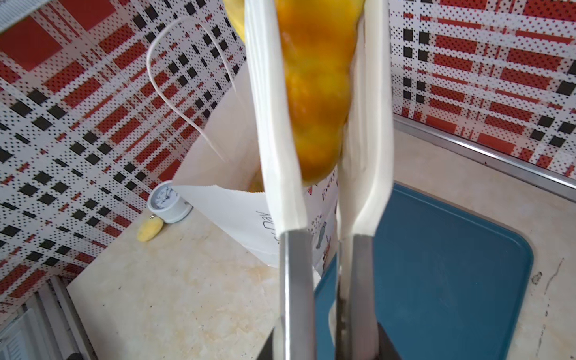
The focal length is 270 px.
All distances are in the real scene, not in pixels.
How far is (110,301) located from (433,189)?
2.243 ft

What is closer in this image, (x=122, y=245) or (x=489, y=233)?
(x=489, y=233)

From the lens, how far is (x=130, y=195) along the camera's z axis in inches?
29.08

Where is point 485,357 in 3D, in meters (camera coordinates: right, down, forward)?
(0.267, 0.224, 0.317)

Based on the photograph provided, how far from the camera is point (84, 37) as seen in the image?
562 millimetres

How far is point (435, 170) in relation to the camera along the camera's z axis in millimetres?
488

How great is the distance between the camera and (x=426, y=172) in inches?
19.43

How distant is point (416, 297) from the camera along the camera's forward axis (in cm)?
38.3

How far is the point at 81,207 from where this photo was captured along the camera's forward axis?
67.4 centimetres

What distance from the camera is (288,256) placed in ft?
0.231

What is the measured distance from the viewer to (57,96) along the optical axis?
22.47 inches

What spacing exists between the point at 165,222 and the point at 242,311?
0.295 m

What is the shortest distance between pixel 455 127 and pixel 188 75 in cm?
64.8

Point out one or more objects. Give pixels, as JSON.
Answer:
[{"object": "croissant", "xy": [316, 62]}]

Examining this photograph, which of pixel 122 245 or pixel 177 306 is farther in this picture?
pixel 122 245

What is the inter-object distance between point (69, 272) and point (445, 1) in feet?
3.118

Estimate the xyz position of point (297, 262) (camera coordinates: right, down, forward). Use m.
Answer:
(0.003, 0.020, 0.070)

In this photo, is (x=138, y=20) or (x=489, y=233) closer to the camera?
(x=489, y=233)
